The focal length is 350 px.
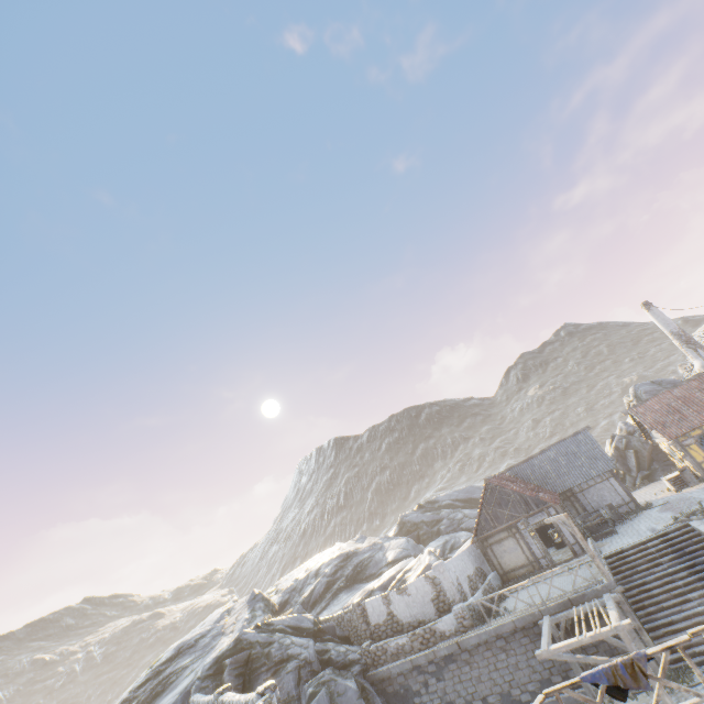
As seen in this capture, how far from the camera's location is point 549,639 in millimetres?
14141

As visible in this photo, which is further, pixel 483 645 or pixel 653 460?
pixel 653 460

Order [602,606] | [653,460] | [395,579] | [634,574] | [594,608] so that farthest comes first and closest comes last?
[653,460]
[395,579]
[634,574]
[602,606]
[594,608]

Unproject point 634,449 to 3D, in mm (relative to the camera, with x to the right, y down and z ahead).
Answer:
(26076, 8997, 32531)

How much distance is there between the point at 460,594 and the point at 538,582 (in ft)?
15.2

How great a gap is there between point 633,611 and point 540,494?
24.7 feet

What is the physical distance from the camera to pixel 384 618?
2109 centimetres

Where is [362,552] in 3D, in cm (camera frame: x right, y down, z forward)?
(104, 2007, 3519)

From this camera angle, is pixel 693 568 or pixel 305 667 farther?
pixel 305 667

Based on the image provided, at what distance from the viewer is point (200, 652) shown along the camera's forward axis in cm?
2447

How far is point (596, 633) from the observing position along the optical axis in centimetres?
1284

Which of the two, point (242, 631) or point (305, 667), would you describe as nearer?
point (305, 667)

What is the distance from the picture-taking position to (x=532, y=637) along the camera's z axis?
16.5m

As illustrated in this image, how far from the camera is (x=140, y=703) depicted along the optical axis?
2334 cm

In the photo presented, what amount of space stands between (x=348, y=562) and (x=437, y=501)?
15192 millimetres

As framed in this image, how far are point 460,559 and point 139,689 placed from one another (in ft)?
79.3

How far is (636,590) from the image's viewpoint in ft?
55.2

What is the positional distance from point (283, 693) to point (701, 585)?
20693 mm

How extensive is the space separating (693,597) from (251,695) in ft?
61.7

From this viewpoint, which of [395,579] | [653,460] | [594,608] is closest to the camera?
[594,608]

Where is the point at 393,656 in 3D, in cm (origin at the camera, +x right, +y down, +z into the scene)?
(229, 1686, 1952)

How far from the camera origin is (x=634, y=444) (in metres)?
32.6

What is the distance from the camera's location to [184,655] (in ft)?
82.5
